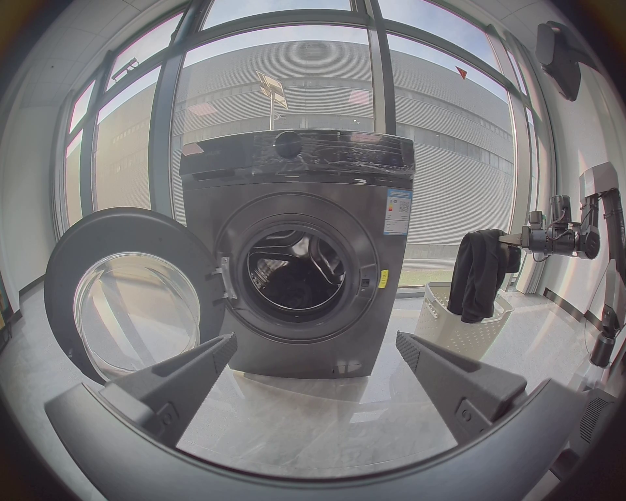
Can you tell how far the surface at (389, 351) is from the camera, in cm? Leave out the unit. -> 71.3
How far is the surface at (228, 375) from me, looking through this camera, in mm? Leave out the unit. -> 570
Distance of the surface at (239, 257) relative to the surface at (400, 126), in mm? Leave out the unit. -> 1125
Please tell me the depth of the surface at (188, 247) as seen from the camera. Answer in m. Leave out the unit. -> 0.328
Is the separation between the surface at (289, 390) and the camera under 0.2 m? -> no
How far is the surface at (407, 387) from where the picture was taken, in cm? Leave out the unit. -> 51.8
